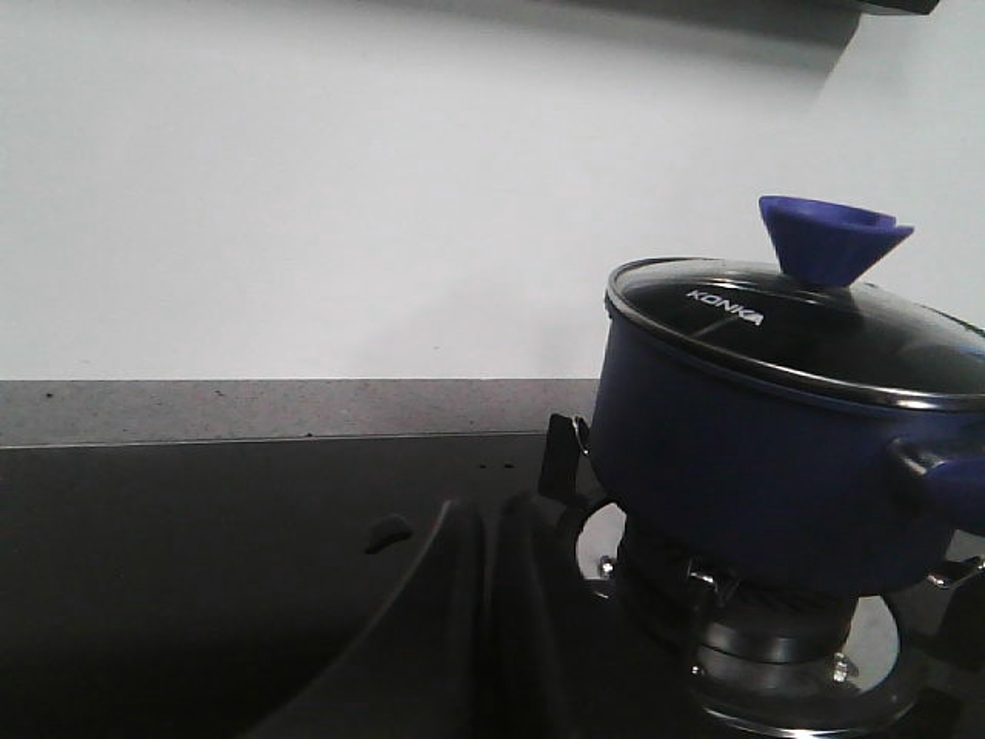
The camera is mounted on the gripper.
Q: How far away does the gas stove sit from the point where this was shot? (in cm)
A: about 8.9 cm
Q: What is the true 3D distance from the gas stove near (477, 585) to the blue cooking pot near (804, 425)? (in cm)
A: about 20.3 cm
